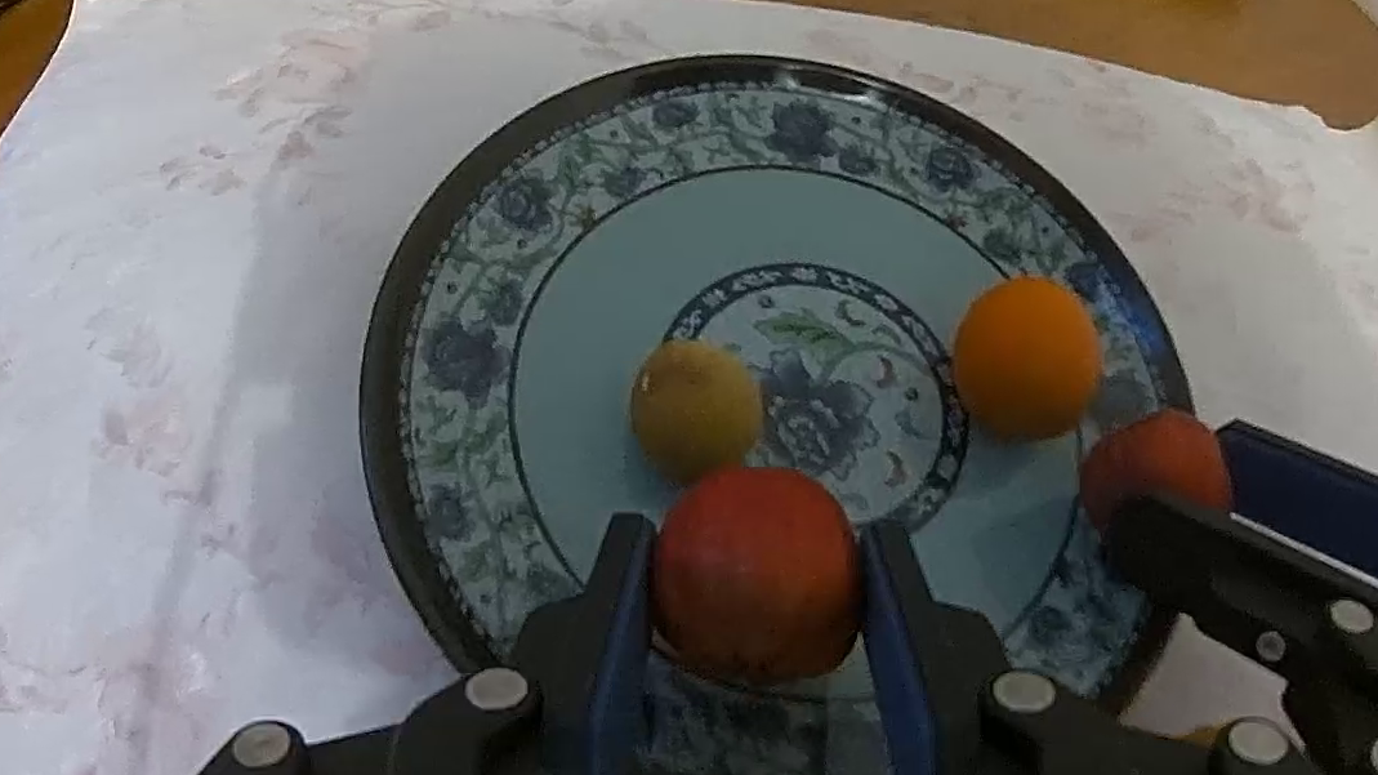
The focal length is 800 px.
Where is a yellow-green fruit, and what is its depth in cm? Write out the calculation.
Pixel: (698, 405)
Edges: (630, 429), (755, 384)
Span in the image = √((755 - 630)² + (429 - 384)²) = 133 px
True span ≈ 2.3 cm
Distance = focal length · true span / span in the image = 800 · 2.3 / 133 = 13.8 cm
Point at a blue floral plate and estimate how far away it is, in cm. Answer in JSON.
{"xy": [472, 257], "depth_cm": 15.6}
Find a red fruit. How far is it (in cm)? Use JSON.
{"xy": [757, 592], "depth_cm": 10.3}
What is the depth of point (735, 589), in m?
0.103
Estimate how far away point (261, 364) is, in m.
0.146
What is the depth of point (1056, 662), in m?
0.136
